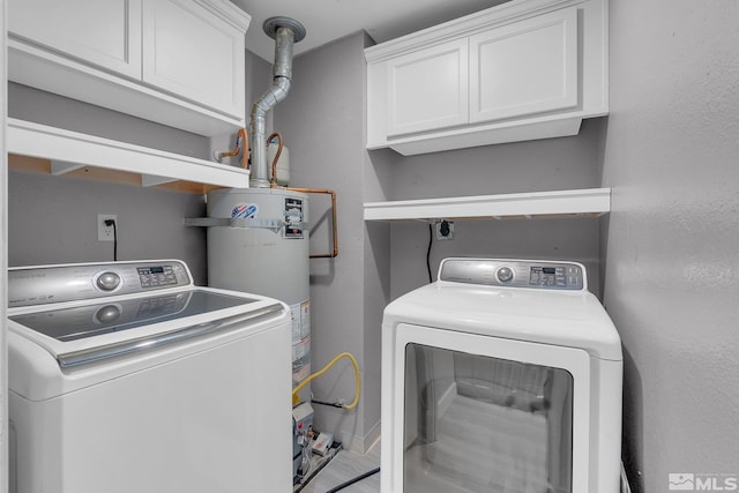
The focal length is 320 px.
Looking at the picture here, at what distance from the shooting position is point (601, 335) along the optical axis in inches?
34.6

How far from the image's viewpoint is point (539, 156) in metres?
2.02

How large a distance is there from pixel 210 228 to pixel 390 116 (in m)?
1.27

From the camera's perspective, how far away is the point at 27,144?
100cm

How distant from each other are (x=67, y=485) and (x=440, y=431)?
1.05 m

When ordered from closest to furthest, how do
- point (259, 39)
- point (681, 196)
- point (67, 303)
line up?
point (681, 196) → point (67, 303) → point (259, 39)

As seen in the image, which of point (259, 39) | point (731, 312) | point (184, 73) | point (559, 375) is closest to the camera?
point (731, 312)

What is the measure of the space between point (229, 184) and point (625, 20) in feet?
5.83

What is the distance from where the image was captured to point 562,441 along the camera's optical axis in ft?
3.20

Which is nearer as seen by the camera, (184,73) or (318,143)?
(184,73)

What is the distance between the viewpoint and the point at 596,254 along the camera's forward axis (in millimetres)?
1891

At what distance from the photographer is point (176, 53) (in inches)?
58.1

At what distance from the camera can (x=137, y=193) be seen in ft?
5.49

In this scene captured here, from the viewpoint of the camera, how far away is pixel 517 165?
6.81ft

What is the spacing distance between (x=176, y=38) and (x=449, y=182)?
1.74 m

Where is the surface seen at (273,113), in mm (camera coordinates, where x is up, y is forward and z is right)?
(1010, 2439, -734)

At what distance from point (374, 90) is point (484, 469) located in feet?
6.83

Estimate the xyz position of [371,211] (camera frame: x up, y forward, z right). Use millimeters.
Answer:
(222, 2059, 11)

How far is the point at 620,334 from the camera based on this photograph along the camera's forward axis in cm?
117

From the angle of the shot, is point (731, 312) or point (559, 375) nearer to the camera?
point (731, 312)

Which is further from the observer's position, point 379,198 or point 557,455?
point 379,198

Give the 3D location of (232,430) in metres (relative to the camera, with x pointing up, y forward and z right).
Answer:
(-0.59, 1.03, -0.44)

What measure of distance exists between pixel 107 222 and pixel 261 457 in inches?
51.8
